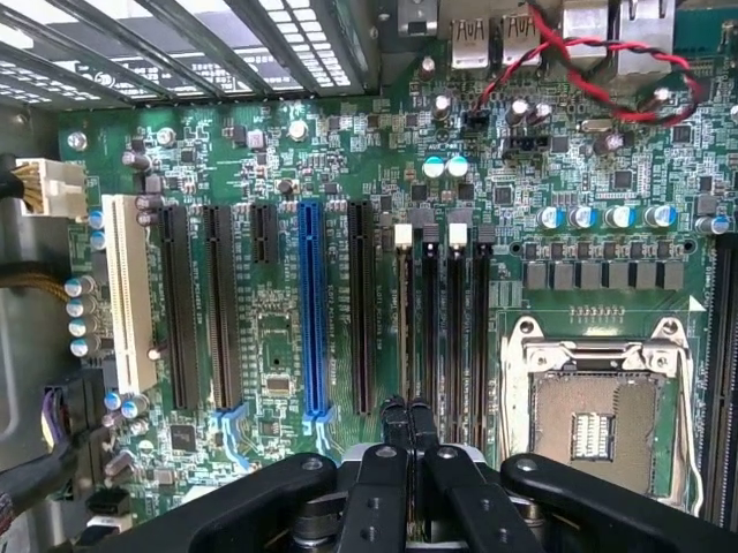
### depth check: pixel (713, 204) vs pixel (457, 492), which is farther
Of pixel (713, 204) and pixel (457, 492), the camera is farther from pixel (713, 204).

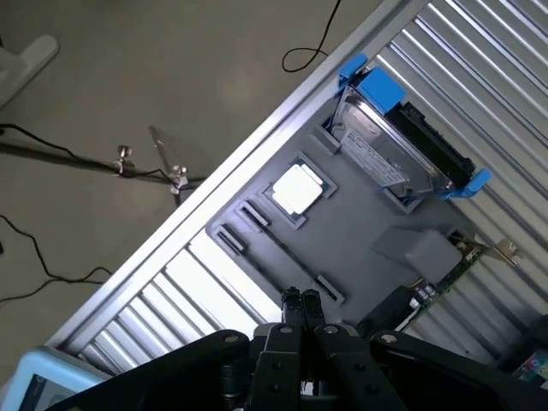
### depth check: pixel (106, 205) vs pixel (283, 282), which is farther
Of pixel (106, 205) and pixel (283, 282), the camera is farther from pixel (106, 205).

